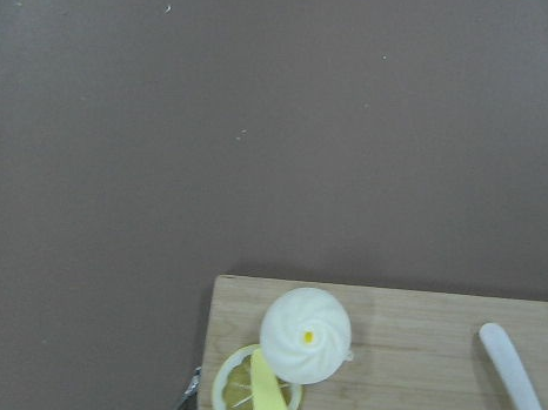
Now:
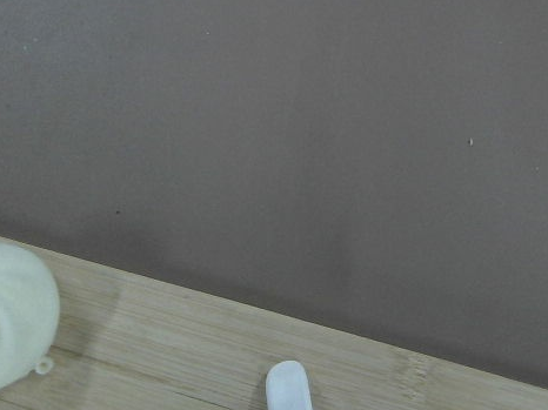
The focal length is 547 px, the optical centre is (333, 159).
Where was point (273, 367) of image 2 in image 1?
[480, 328]
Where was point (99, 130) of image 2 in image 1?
[310, 191]
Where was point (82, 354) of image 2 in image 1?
[362, 343]
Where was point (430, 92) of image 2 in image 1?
[526, 124]
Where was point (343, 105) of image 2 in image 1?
[470, 144]
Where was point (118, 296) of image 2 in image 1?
[373, 304]
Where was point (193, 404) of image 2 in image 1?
[438, 359]
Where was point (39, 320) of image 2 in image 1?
[348, 330]
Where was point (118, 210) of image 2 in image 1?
[341, 245]
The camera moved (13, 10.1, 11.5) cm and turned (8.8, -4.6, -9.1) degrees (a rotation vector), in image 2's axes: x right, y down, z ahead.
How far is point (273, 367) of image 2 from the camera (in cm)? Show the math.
Same point in image 1: (480, 328)
Lens distortion: small
Without the rotation = (480, 328) rotated by (-8.8, 4.6, 9.1) degrees = (501, 458)
Disparity in x = 501 - 273 = 228 px
Pixels from centre = 501 - 333 = 168 px
Depth = (focal length × move right - pixels from centre × move ahead) / disparity = (547 × 13 - 168 × 11.5) / 228 = (7111 - 1932) / 228 = 5179 / 228 = 22.7 cm
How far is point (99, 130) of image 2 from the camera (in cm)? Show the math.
Same point in image 1: (310, 191)
Lens distortion: small
Without the rotation = (310, 191) rotated by (-8.8, 4.6, 9.1) degrees = (342, 276)
Disparity in x = 342 - 99 = 243 px
Pixels from centre = 342 - 333 = 9 px
Depth = (focal length × move right - pixels from centre × move ahead) / disparity = (547 × 13 - 9 × 11.5) / 243 = (7111 - 103.5) / 243 = 7007.5 / 243 = 28.8 cm
